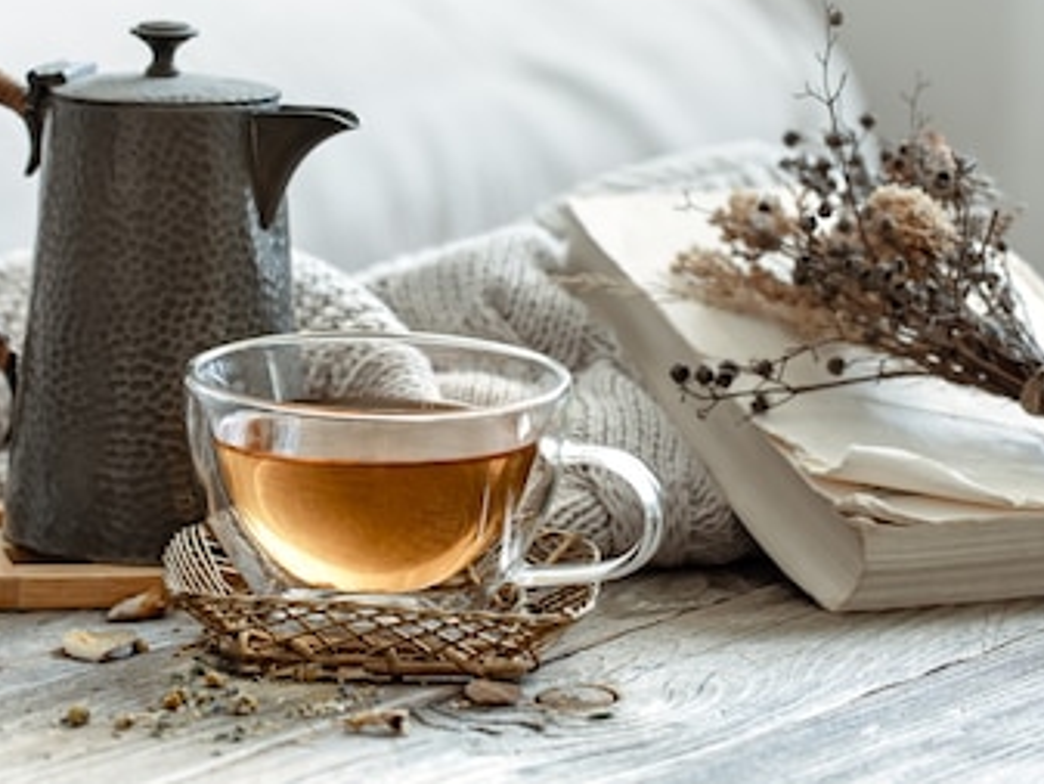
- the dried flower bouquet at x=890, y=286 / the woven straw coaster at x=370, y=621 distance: 0.193 m
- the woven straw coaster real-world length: 0.108 m
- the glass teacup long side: 0.123 m
